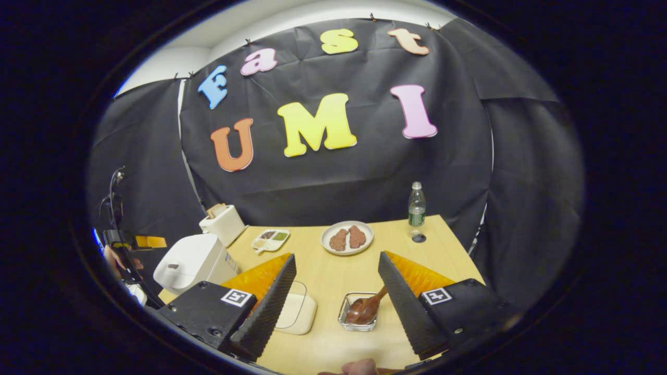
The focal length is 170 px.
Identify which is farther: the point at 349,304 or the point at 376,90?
the point at 376,90

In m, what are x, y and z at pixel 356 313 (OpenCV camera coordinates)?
(0.044, 0.274, 0.244)

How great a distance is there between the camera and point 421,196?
51.4cm

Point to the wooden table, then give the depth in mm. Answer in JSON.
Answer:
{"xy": [338, 271], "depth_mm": 476}

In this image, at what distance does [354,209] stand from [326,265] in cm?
38.7

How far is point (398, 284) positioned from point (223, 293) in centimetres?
10.8

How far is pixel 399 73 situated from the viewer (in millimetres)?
623

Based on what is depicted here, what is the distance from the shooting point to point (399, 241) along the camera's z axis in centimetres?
54.8

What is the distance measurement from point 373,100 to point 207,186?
1158 millimetres

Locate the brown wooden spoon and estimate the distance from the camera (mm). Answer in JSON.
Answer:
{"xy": [367, 308], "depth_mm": 239}

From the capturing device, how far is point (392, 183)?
2.529ft

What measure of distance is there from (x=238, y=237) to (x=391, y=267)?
34.89 inches

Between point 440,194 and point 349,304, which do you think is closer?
point 349,304

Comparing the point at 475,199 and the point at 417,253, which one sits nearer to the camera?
the point at 417,253

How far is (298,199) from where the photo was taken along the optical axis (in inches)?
33.86

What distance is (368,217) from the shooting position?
0.835m

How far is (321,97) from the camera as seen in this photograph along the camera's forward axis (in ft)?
2.380

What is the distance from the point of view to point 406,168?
74.1 centimetres

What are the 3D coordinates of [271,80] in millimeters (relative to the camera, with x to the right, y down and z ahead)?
(-350, -697, 695)
